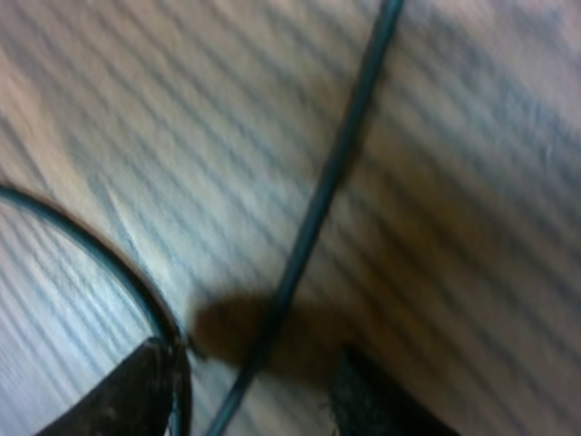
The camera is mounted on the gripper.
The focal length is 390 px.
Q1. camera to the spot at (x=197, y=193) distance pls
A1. Approx. 98 millimeters

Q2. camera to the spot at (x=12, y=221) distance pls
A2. Approx. 106 millimeters

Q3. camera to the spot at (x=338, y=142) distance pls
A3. Approx. 91 millimeters

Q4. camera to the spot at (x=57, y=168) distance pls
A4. Approx. 102 millimeters

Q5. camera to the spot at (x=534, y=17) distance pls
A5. Approx. 83 millimeters

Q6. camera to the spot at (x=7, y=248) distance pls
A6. Approx. 108 millimeters

